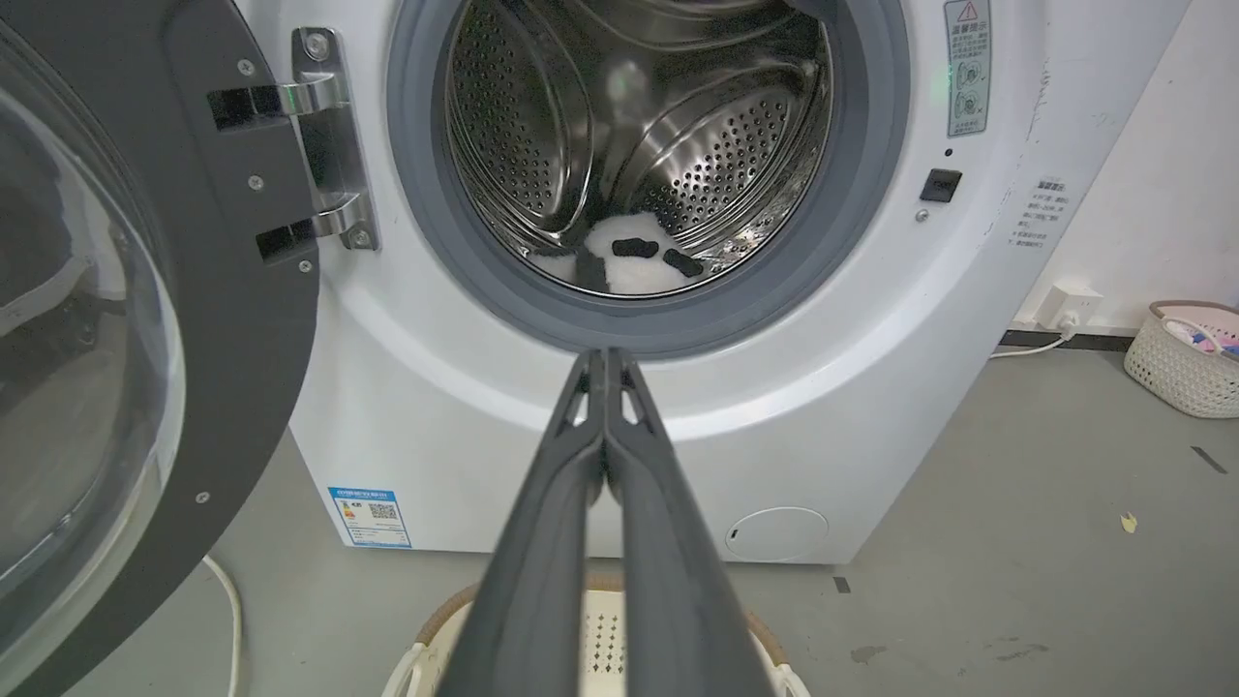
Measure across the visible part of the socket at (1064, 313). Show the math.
Actual span: about 10.4 cm
Endpoints: (1054, 330), (1081, 285)
Apparent span = sqrt((1081 - 1054)^2 + (330 - 285)^2) = 52 px
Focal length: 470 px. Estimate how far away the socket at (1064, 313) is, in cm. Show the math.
Distance = focal length * actual span / apparent span = 470 * 10.4 / 52 = 94.0 cm
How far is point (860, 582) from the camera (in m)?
0.582
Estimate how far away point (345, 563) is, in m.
0.560
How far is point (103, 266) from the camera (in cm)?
20.7
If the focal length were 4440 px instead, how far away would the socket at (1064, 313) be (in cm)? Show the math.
Distance = focal length * actual span / apparent span = 4440 * 10.4 / 52 = 888.0 cm
